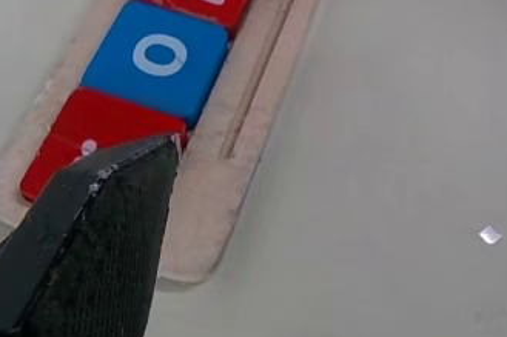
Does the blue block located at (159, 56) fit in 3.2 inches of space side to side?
Yep.
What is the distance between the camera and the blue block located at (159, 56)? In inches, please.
6.5 inches from the camera.
